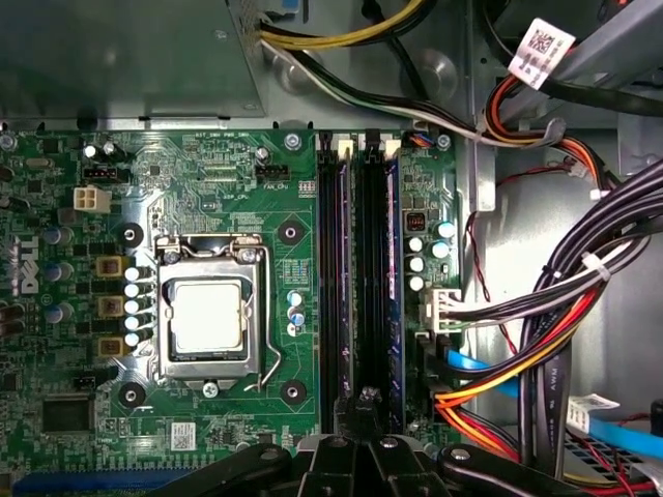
- At which pixel can you see a CPU socket, and how far away, in metres?
- [211, 316], 0.187 m
- The motherboard @ [207, 207] is how far from the camera in metres?
- 0.193 m
